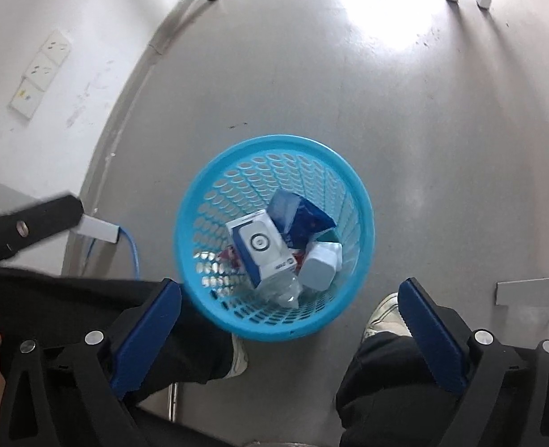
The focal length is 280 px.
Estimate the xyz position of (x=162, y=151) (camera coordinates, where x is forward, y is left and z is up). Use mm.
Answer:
(710, 316, 198)

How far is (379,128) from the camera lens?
0.58m

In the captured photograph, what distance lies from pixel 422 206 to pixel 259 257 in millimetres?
360

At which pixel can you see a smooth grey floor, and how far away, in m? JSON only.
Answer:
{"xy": [447, 137], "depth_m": 0.534}

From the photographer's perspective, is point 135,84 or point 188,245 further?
point 135,84

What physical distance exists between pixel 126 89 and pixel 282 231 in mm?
758

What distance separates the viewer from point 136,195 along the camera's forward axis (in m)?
0.70

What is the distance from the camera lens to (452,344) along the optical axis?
6.7cm

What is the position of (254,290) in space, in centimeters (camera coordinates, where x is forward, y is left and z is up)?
(43.0, 3.3, -10.6)

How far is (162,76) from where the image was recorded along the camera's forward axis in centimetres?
79.7

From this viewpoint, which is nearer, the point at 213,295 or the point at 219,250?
the point at 213,295

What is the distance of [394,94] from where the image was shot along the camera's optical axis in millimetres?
589

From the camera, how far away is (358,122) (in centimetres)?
59.5

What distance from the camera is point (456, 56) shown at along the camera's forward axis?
0.57 meters

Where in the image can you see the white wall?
(81, 7)

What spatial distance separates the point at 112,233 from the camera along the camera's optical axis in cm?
65.6

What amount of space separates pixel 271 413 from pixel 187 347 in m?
0.30

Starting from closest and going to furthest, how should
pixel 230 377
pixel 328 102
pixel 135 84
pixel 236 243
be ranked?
pixel 236 243 → pixel 230 377 → pixel 328 102 → pixel 135 84

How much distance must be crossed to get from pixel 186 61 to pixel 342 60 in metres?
0.52
